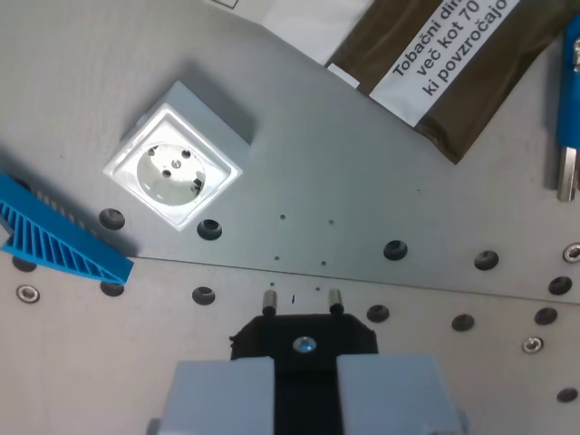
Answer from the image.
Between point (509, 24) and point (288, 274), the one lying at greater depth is point (288, 274).
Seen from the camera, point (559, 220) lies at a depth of forty-one centimetres.
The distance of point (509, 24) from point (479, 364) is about twenty-eight centimetres.
